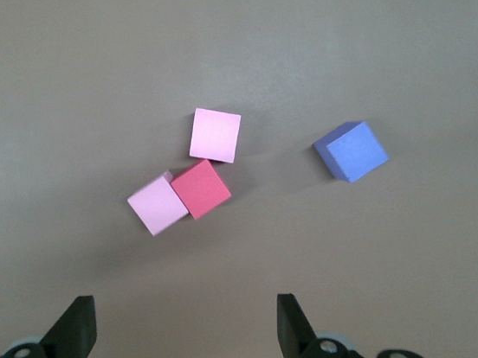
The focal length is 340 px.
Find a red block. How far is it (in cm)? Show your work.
Location: (200, 187)
Edges: (187, 169), (213, 207)
Size in pixels = √((213 − 187)² + (207 − 169)²) = 46 px
Actual size ≈ 6.2 cm
Depth = focal length × actual size / size in pixels = 340 × 6.2 / 46 = 45.8 cm
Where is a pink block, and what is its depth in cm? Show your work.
Location: (216, 128)
Edges: (210, 159), (218, 111)
Size in pixels = √((218 − 210)² + (159 − 111)²) = 49 px
Actual size ≈ 6.2 cm
Depth = focal length × actual size / size in pixels = 340 × 6.2 / 49 = 43.0 cm
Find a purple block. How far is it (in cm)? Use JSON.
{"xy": [350, 150], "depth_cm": 43.4}
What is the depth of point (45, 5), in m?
0.466
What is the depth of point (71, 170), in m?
0.501
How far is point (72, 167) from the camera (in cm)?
50.0
